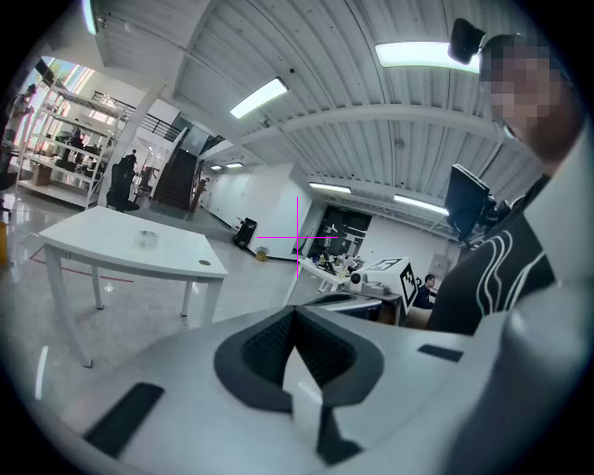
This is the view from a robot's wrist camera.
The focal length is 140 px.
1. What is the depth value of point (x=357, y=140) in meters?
Approx. 1.91 m
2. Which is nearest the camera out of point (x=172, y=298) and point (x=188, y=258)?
Point (x=188, y=258)
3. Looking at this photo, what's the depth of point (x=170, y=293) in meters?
Approx. 1.11 m
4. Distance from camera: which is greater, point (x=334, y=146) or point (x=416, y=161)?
Point (x=334, y=146)
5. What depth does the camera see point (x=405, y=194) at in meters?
Approx. 2.49 m
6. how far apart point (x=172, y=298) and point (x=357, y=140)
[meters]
Approx. 3.25 m
